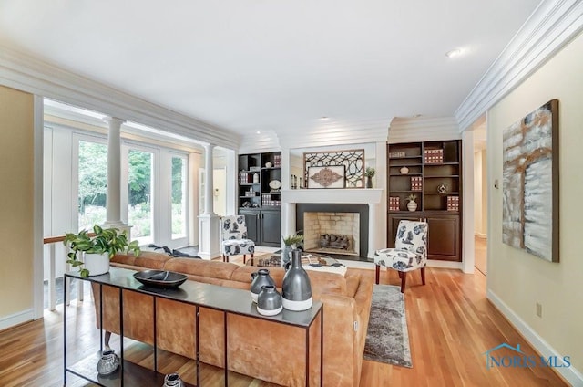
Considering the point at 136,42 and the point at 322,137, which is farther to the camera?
the point at 322,137

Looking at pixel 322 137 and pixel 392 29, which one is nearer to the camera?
pixel 392 29

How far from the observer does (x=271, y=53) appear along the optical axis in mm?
2609

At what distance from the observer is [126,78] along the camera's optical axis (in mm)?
3174

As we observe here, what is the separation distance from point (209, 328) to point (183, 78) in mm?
2702

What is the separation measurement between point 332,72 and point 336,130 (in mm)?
2250

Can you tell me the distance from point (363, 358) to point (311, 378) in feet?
2.40

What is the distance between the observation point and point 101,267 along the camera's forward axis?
197cm

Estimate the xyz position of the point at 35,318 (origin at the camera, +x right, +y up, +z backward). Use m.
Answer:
(-2.59, -1.25, -2.75)

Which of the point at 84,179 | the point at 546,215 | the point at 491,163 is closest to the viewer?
the point at 546,215

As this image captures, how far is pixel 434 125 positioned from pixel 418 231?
6.85ft

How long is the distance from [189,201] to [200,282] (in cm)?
516

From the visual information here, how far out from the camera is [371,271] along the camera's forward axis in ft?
15.5

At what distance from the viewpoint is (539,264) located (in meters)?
2.26

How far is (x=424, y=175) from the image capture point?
4.98 meters

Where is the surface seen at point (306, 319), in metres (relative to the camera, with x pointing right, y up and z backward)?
(0.07, -0.60, -1.30)

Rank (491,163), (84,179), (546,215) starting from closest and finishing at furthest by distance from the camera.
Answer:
(546,215) → (491,163) → (84,179)

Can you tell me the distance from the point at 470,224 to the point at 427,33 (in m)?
3.56

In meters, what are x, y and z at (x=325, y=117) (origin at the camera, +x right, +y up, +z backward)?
(0.60, 1.33, -4.75)

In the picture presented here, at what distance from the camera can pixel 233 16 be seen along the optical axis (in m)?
2.09

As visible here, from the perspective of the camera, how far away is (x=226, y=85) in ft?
11.1

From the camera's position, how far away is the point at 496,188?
3.17m

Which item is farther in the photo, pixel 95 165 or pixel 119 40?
pixel 95 165
